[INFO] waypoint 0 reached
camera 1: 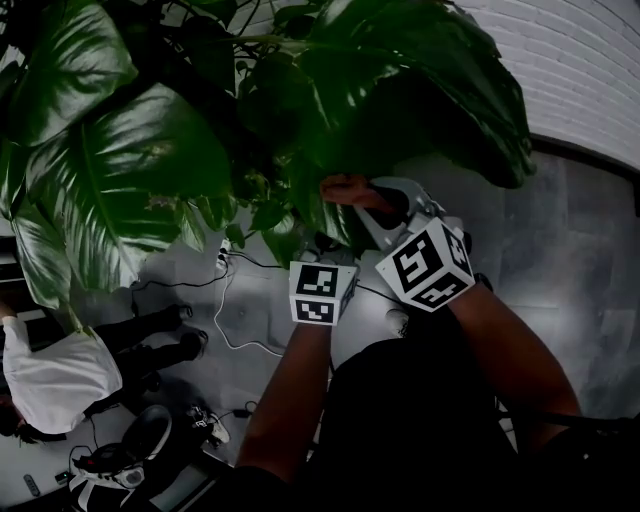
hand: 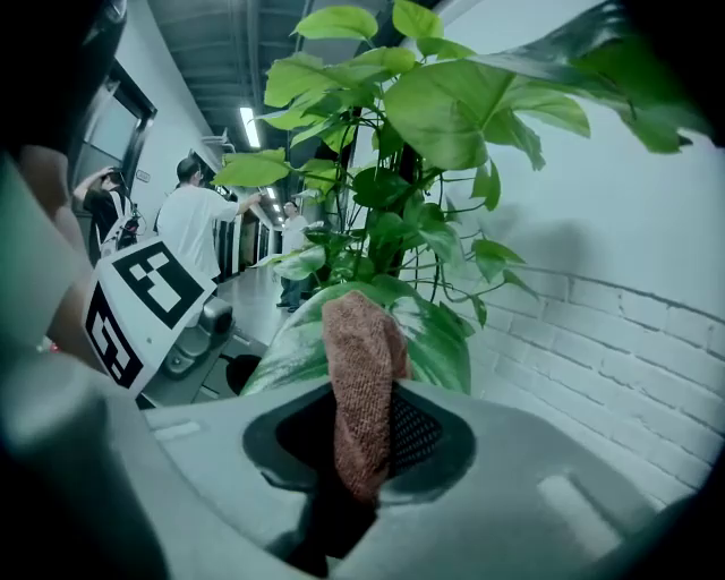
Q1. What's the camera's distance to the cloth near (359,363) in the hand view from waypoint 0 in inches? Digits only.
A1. 3.3

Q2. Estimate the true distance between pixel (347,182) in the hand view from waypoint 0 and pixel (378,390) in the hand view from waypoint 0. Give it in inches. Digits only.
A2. 17.3

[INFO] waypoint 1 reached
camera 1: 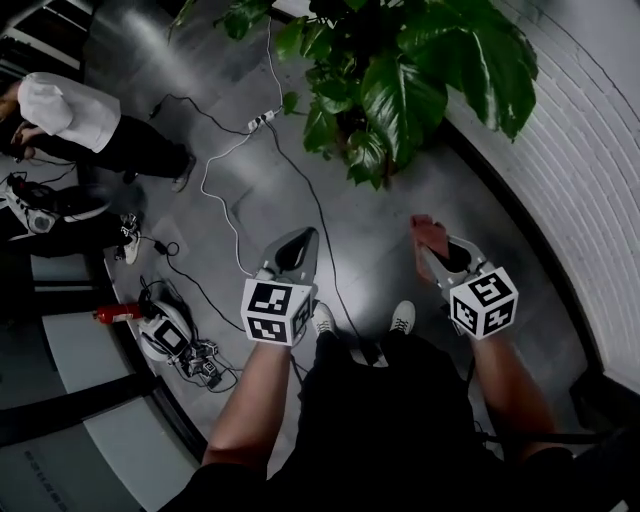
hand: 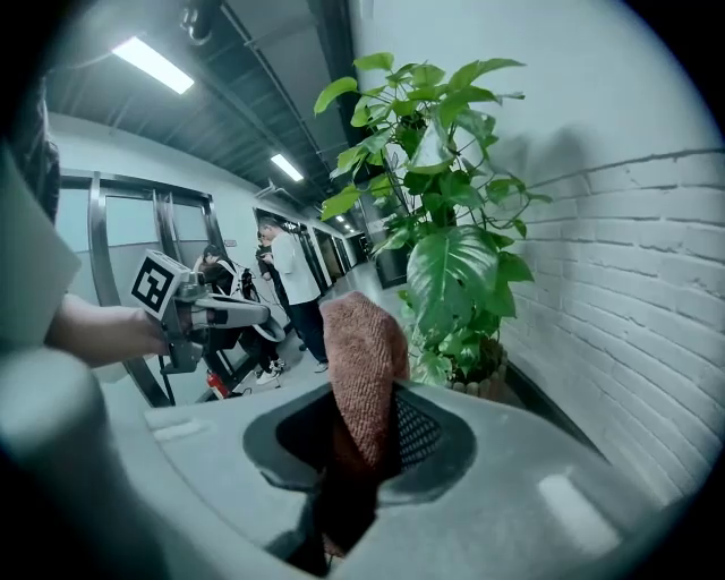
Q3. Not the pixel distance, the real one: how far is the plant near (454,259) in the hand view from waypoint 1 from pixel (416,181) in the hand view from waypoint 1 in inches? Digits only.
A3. 11.6

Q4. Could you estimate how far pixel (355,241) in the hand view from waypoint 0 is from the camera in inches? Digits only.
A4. 12.4

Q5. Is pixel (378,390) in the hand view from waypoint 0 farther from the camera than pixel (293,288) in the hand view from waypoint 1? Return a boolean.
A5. false

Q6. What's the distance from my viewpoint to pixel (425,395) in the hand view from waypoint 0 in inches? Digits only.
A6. 2.8

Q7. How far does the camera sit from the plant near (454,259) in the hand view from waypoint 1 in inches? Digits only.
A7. 12.4

